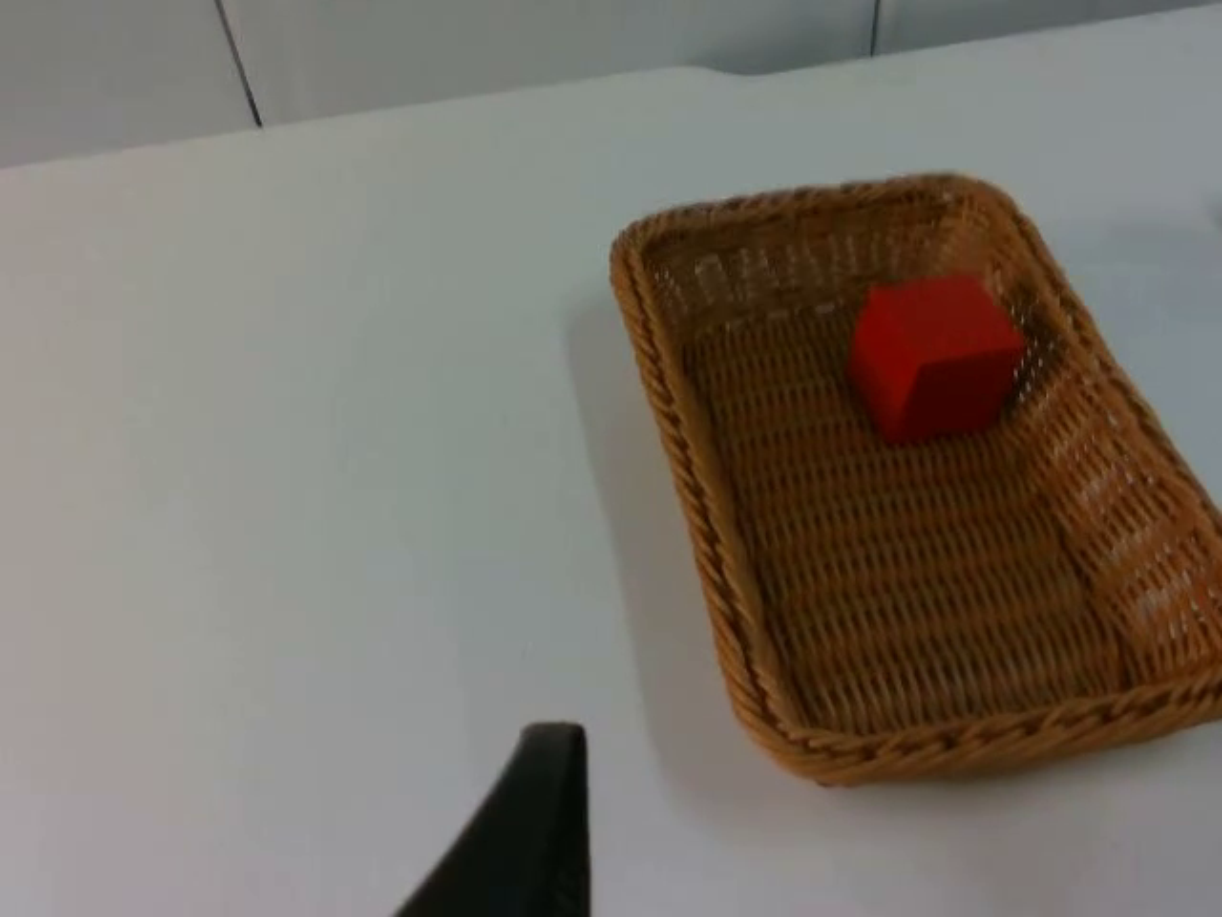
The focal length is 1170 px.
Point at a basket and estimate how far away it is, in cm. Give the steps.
Pixel: (669, 440)
Edge pixels: (690, 536), (1148, 406)
Apparent size = sqrt((1148 - 690)^2 + (536 - 406)^2) = 476 px
Actual size: about 18.8 cm
Depth = focal length * actual size / apparent size = 1170 * 18.8 / 476 = 46.2 cm
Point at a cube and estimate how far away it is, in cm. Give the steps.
Pixel: (934, 356)
Edge pixels: (849, 374), (1024, 342)
Apparent size = sqrt((1024 - 849)^2 + (374 - 342)^2) = 178 px
Actual size: about 7.6 cm
Depth = focal length * actual size / apparent size = 1170 * 7.6 / 178 = 50.0 cm
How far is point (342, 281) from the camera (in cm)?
62.6
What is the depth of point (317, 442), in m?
0.547
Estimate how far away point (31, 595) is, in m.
0.496
